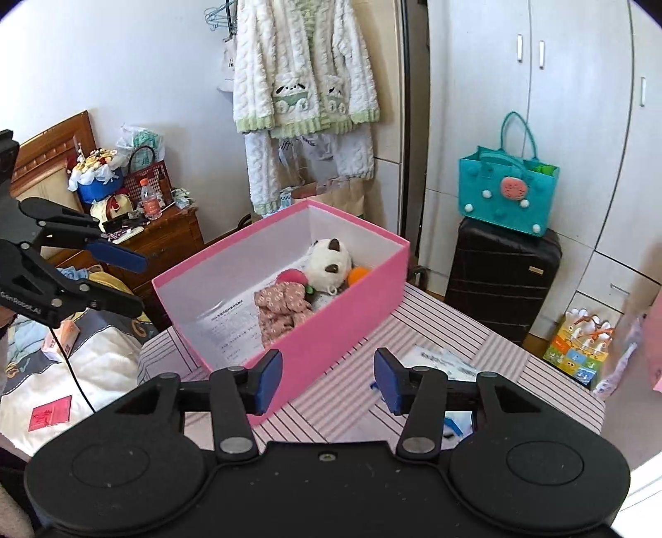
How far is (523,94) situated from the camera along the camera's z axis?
0.672 meters

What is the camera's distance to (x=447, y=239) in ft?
3.878

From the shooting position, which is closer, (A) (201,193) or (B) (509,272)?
(B) (509,272)

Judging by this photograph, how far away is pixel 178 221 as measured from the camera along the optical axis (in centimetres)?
111.9

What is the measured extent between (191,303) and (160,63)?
1319mm

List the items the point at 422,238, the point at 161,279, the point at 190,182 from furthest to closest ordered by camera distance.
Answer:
the point at 190,182
the point at 422,238
the point at 161,279

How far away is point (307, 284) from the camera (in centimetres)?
45.3

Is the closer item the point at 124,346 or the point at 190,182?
the point at 124,346

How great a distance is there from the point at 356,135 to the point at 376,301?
105.2 cm

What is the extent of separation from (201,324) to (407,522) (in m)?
0.453

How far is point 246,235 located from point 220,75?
4.259 ft

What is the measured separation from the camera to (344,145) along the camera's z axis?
1247 millimetres

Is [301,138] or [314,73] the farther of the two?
[301,138]

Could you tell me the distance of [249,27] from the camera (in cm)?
70.3

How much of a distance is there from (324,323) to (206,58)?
4.961 ft

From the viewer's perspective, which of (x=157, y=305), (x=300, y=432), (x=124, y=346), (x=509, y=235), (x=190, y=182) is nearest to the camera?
(x=300, y=432)

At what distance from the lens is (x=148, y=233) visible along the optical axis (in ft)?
3.439

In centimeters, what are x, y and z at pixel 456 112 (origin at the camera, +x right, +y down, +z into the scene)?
(44.4, -59.4, 86.1)

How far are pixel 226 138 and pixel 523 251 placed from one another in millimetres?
1457

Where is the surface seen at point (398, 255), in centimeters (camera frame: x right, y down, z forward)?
(9.0, -3.9, 37.7)

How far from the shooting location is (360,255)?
18.53 inches

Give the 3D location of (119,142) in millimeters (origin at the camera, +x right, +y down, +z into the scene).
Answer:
(-897, -629, 1013)

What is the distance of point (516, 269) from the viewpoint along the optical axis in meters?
0.816
